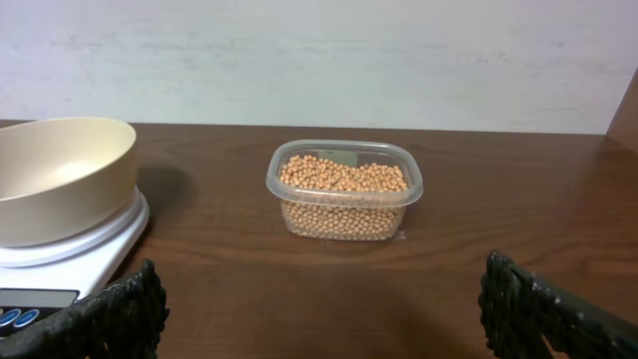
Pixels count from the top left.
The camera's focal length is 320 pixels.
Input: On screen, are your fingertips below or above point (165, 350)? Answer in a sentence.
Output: The fingertips appear above point (165, 350) in the picture.
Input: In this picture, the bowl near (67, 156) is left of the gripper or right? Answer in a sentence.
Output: Relative to the end effector, the bowl near (67, 156) falls on the left.
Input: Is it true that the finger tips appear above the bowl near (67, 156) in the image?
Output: No.
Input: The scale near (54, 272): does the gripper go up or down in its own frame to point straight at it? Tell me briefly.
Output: Shift down.
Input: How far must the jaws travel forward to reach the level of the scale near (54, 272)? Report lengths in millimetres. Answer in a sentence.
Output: Ignoring sideways offset, the scale near (54, 272) is ahead of the fingertips along the approach axis by 148 millimetres.
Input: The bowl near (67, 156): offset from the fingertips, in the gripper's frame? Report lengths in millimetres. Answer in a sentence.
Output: It's 286 millimetres left, 58 millimetres down and 269 millimetres forward in the gripper's frame.
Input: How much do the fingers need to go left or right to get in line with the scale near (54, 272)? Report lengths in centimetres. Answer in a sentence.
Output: The lateral shift required before the jaws line up with the scale near (54, 272) is 23.1 centimetres left.
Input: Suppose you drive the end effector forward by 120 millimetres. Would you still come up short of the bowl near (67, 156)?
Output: Yes.
